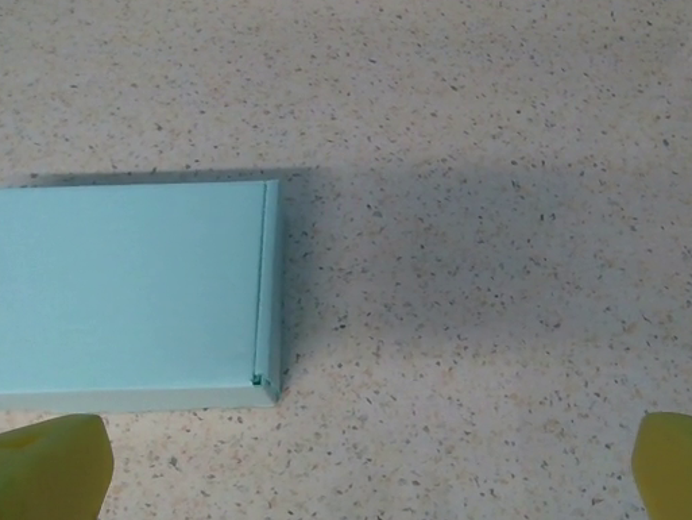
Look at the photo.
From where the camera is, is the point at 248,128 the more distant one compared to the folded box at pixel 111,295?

Yep

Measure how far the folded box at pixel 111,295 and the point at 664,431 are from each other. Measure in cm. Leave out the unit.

22.4

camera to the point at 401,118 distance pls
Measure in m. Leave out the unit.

0.331

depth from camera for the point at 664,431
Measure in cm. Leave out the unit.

8.3

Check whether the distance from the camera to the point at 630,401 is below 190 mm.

Nope

